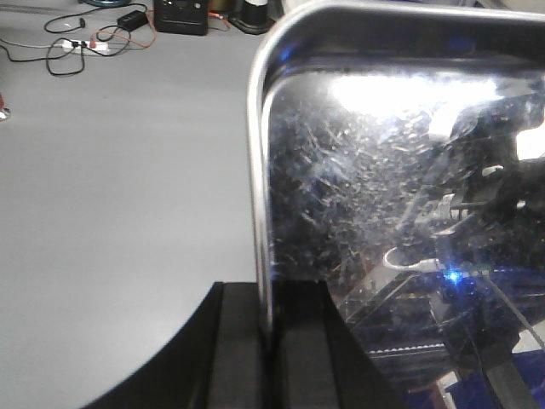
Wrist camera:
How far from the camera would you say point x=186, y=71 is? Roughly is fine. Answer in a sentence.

Point x=186, y=71 sits about 202 cm away.

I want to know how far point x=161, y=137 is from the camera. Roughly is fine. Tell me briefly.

Roughly 168 cm from the viewpoint.

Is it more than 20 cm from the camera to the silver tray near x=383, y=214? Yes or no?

no

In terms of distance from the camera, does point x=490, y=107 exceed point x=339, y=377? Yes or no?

yes

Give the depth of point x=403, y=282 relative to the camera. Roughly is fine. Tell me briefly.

Maybe 18 cm.

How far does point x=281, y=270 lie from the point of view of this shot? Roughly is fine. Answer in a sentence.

The depth is 16 cm.

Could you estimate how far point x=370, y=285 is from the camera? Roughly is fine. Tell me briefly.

About 17 cm.

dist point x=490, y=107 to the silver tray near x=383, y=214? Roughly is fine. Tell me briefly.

Around 6 cm, point to point.

